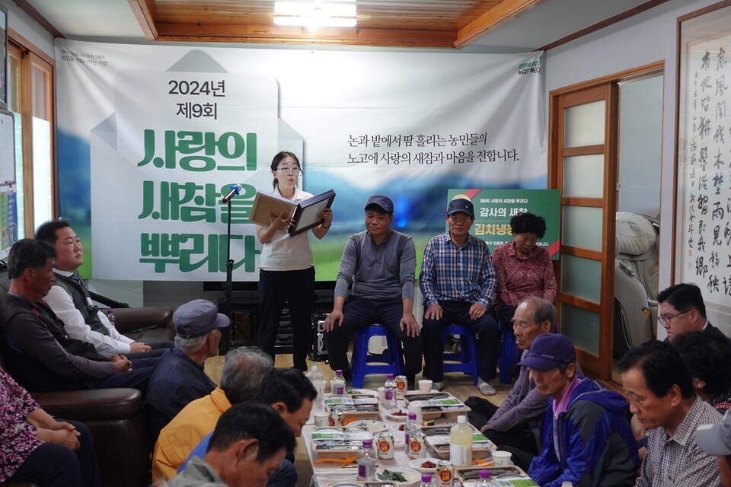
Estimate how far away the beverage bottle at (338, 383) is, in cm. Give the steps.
Edge pixels: (337, 369), (339, 394)
Actual size ≈ 12.1 cm
Size in pixels = √((339 − 337)² + (394 − 369)²) = 25 px
Focal length ≈ 890 px
Distance from the camera = focal length × actual size / size in pixels = 890 × 12.1 / 25 = 430.8 cm
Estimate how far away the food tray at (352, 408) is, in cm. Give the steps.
Edge pixels: (325, 407), (379, 407)
Actual size ≈ 25.1 cm
Size in pixels = 379 − 325 = 54 px
Distance from the camera = focal length × actual size / size in pixels = 890 × 25.1 / 54 = 413.7 cm
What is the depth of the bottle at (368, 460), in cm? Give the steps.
Edge pixels: (367, 438), (367, 481)
Actual size ≈ 15.0 cm
Size in pixels = 481 − 438 = 43 px
Distance from the camera = focal length × actual size / size in pixels = 890 × 15.0 / 43 = 310.5 cm
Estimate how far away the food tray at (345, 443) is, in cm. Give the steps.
Edge pixels: (310, 440), (373, 437)
Actual size ≈ 25.0 cm
Size in pixels = √((373 − 310)² + (440 − 437)²) = 63 px
Distance from the camera = focal length × actual size / size in pixels = 890 × 25.0 / 63 = 353.2 cm
